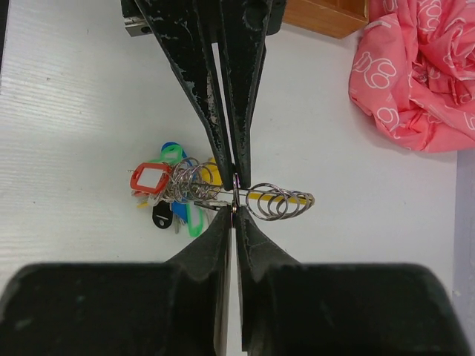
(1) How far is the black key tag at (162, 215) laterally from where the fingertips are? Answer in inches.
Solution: Best guess: 2.8 in to the left.
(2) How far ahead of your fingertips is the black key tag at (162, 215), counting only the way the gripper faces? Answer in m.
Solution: Still 0.069 m.
